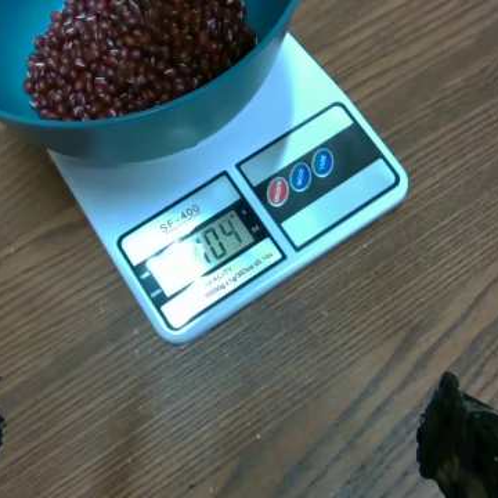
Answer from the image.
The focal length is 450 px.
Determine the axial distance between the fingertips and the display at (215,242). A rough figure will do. Roughly 14 cm
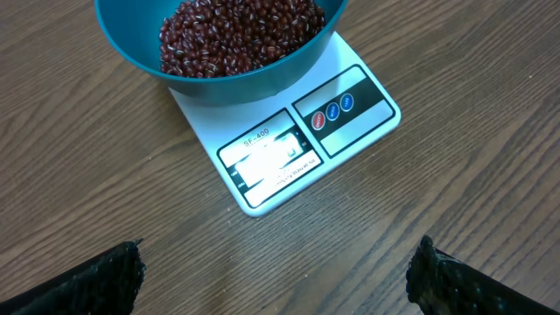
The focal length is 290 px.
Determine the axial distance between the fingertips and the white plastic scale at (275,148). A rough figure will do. Roughly 14 cm
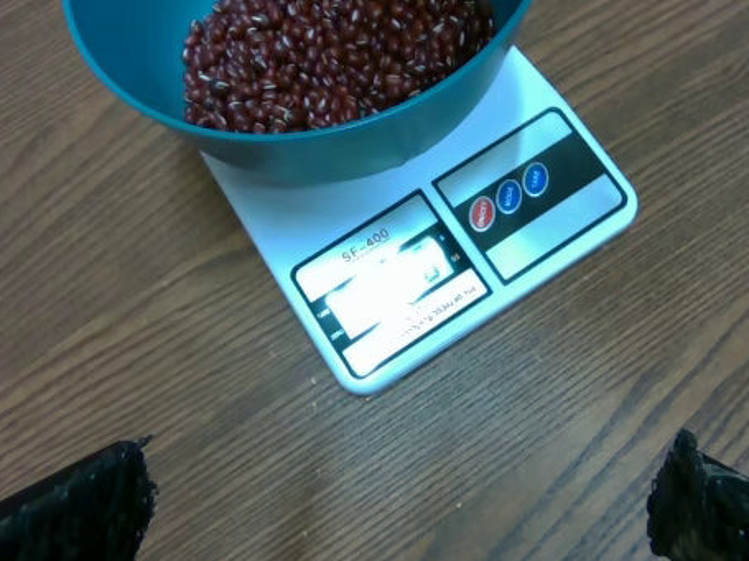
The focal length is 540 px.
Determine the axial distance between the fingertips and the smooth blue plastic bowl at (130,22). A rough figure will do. Roughly 16 cm
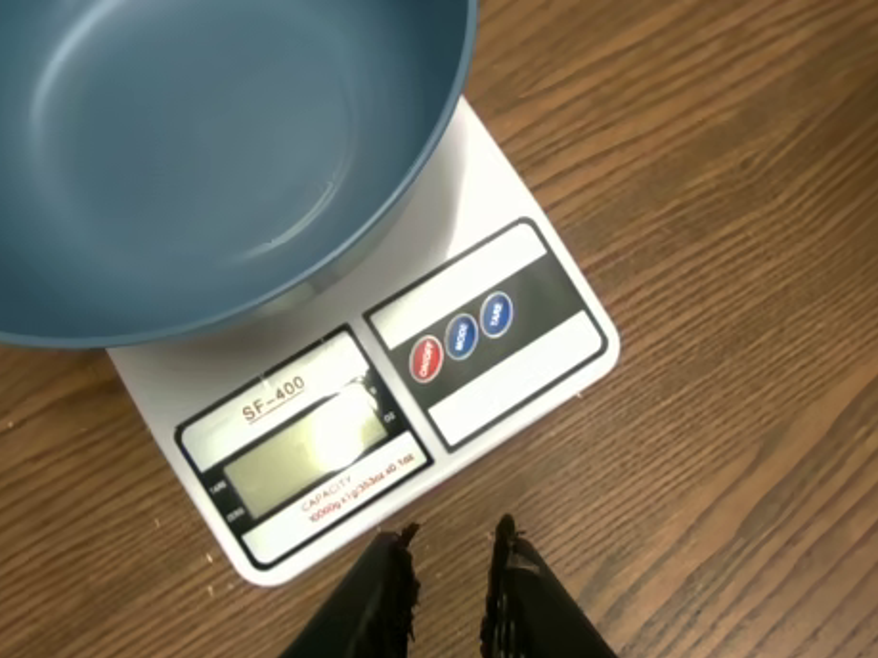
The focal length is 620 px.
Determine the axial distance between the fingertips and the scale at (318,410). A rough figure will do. Roughly 11 cm
